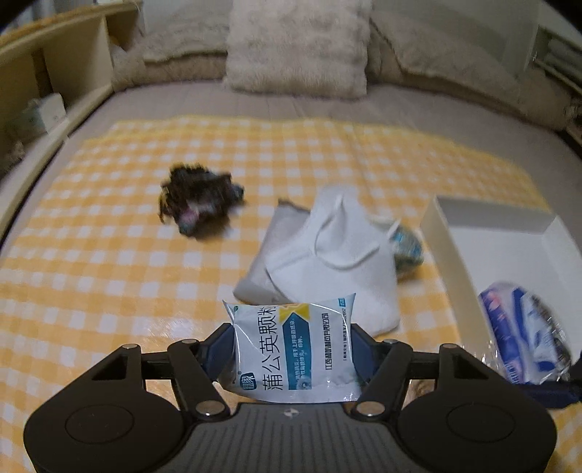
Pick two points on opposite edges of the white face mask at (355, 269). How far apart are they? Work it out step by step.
Actual size ~ 11.5 cm
Opposite edges: (301, 228), (397, 300)
Apparent size = sqrt((397 - 301)**2 + (300 - 228)**2) = 120 px
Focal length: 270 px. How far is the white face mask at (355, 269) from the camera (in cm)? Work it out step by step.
Depth = focal length * actual size / apparent size = 270 * 11.5 / 120 = 25.9 cm
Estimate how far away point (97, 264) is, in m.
0.24
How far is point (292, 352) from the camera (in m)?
0.13
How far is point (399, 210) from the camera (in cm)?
34.0
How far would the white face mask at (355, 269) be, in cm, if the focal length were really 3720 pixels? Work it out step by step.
Depth = focal length * actual size / apparent size = 3720 * 11.5 / 120 = 356.5 cm
